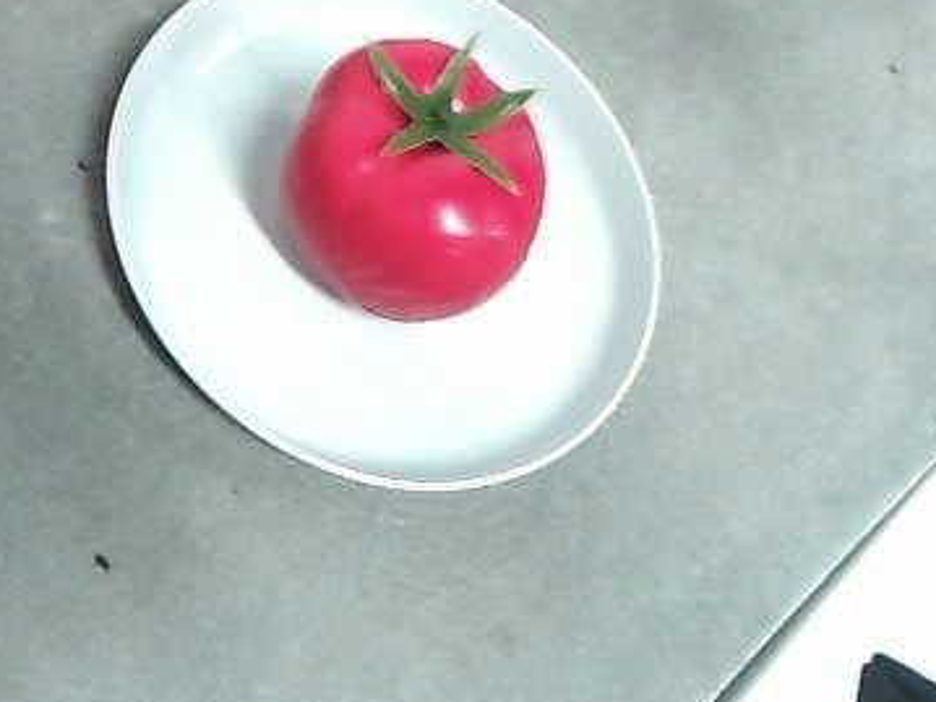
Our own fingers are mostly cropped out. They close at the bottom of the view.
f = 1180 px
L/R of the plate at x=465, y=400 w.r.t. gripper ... Right
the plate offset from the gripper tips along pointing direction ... 25.8 cm
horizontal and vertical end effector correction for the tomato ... Left by 0.4 cm and up by 1.6 cm
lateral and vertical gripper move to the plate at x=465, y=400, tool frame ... Right by 1.3 cm and down by 6.2 cm
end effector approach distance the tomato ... 22.9 cm
